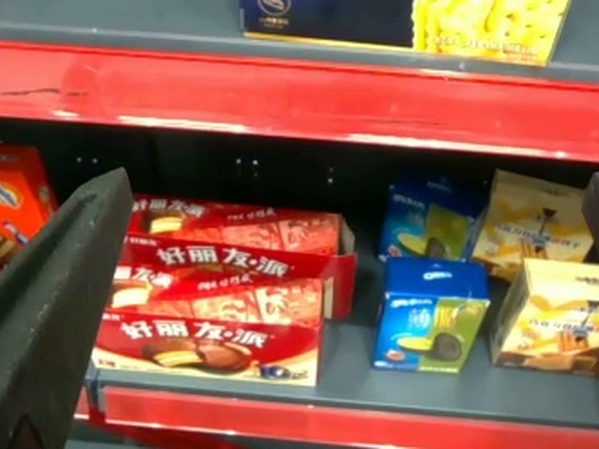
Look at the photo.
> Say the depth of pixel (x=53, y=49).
Somewhere near 29.1 cm.
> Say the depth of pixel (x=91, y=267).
Somewhere near 10.3 cm.
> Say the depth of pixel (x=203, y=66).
Somewhere near 28.4 cm.
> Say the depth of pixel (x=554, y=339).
Somewhere near 56.3 cm.
